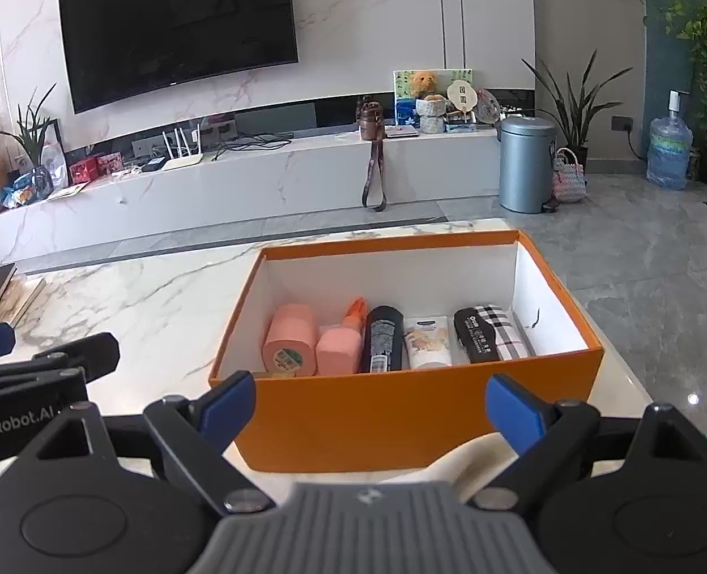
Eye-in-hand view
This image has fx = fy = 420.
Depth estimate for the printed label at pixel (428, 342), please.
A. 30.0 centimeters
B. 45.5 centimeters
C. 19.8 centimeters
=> B. 45.5 centimeters
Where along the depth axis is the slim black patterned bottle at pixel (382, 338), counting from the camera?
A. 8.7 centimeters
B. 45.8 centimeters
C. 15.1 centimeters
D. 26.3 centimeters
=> B. 45.8 centimeters
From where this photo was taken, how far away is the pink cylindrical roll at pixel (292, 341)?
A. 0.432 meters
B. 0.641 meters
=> A. 0.432 meters
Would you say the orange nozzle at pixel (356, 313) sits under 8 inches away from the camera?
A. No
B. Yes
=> A. No
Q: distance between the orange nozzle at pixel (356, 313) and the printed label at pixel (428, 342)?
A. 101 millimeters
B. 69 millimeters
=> A. 101 millimeters
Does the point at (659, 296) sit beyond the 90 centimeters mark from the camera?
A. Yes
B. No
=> A. Yes
